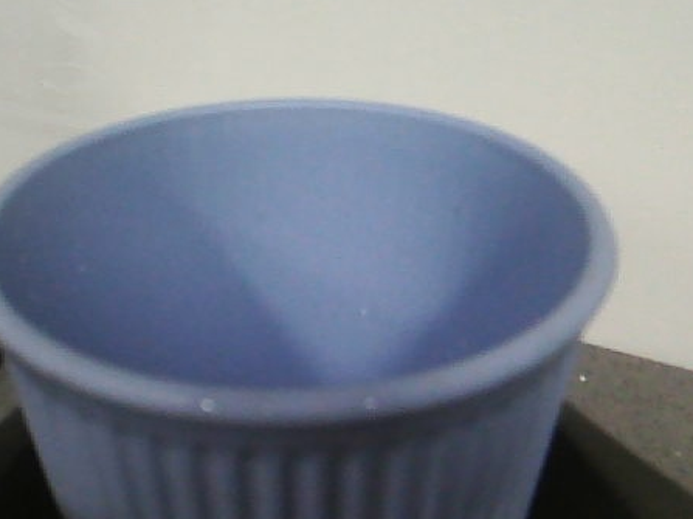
Compute the depth of point (231,166) in camera coordinates. (Unit: inches)
5.1 inches
Is point (385,276) more in the foreground than point (540,140)?
Yes
Find the depth of point (675,82). (Unit: inches)
13.0 inches
I want to know how far point (185,498) is from point (231,166). (Unit: inches)
2.8 inches
Camera-to-point (482,41) range, in inches?
13.4 inches
Distance of point (185,498) from the lens, in inches?
2.8 inches
